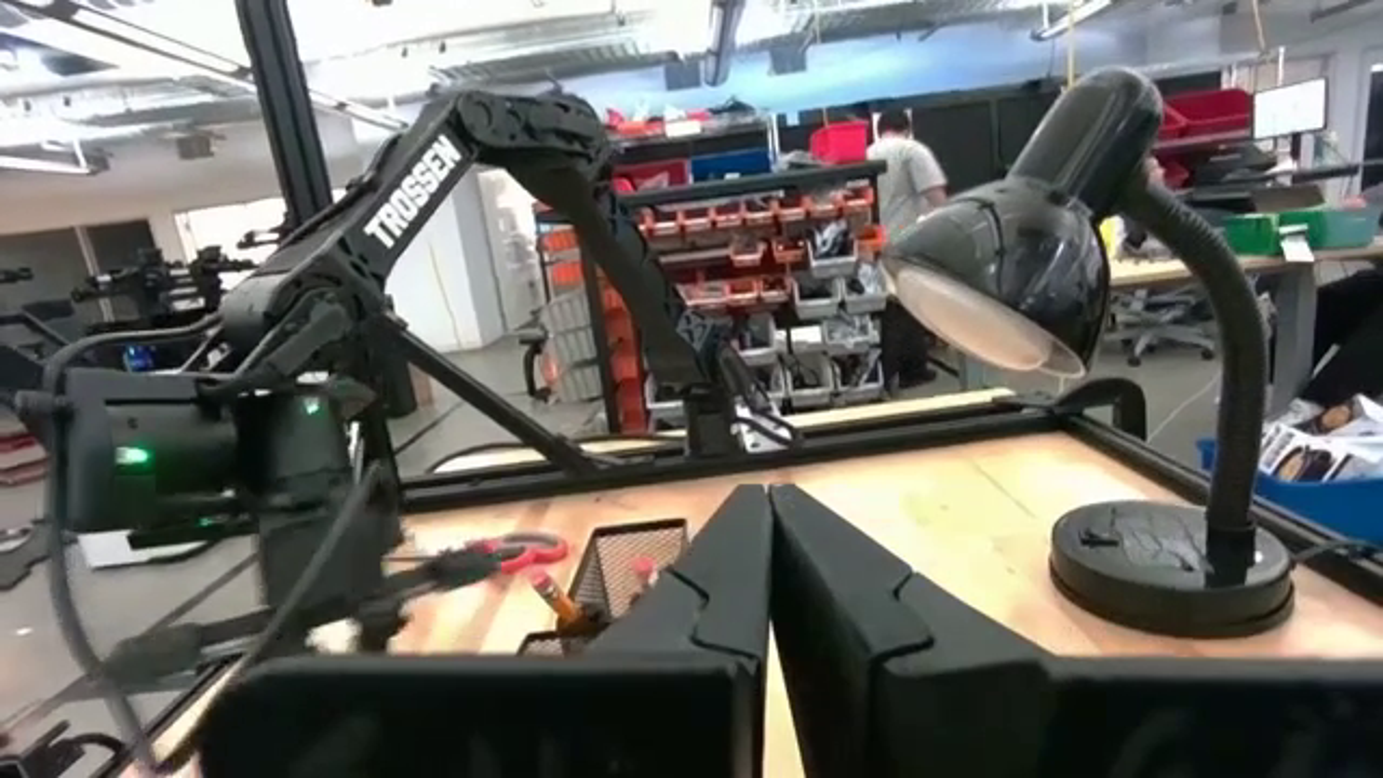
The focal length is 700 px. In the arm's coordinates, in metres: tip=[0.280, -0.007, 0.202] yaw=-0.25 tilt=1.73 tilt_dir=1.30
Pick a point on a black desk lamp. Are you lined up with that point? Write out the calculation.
Black desk lamp: at (1170, 569)
Spot straight below the gripper: below the image
Offset right in the image ≈ 0.250 m
Offset up in the image ≈ 0.279 m
Image right, in the arm's axes = (cos(yaw), sin(yaw)) = (cos(-0.25), sin(-0.25)) = (0.969, -0.247)
Image up, in the arm's axes = (-sin(yaw), cos(yaw)) = (0.247, 0.969)
Move = offset right × image right + offset up × image up = 0.250 × (0.969, -0.247) + 0.279 × (0.247, 0.969) = (0.311, 0.209) m
New position = tip + move = (0.280, -0.007) + (0.311, 0.209) = (0.591, 0.202) m
Distance to move = √(0.311² + 0.209²) = 0.375 m
Lined up (within 0.02 m)? 0.375 ≥ 0.02, so no
